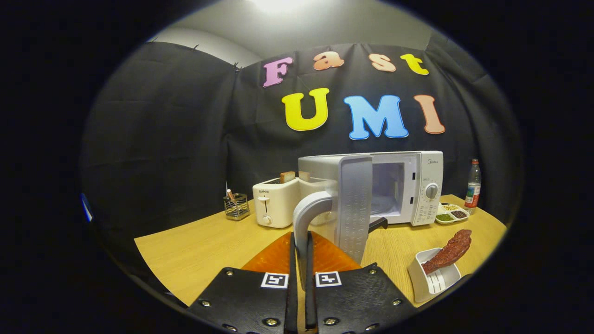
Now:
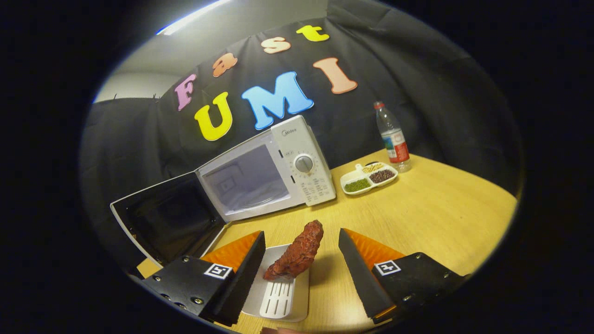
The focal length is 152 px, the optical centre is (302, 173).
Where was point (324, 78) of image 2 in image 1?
[421, 114]
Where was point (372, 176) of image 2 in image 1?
[453, 213]
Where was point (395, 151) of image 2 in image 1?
[473, 199]
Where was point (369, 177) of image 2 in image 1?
[451, 213]
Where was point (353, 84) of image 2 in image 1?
[442, 128]
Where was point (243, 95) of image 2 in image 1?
[345, 99]
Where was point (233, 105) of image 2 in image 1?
[330, 105]
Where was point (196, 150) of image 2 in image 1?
[271, 132]
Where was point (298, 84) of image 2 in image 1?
[399, 110]
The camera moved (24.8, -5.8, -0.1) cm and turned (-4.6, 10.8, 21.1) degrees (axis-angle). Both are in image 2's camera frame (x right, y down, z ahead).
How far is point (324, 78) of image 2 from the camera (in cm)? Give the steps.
Same point in image 1: (421, 114)
Lens distortion: too large to triangulate
Estimated depth ≈ 65.7 cm
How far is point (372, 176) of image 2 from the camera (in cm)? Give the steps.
Same point in image 1: (453, 213)
Lens distortion: too large to triangulate
Estimated depth ≈ 37.1 cm
